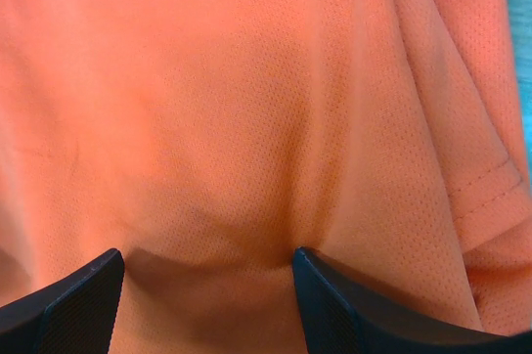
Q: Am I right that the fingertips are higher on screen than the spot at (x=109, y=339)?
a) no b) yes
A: b
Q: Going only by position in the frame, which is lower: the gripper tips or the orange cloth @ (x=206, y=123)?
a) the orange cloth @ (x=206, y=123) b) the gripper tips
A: b
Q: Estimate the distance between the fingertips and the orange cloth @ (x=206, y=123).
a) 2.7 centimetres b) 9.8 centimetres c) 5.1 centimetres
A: c
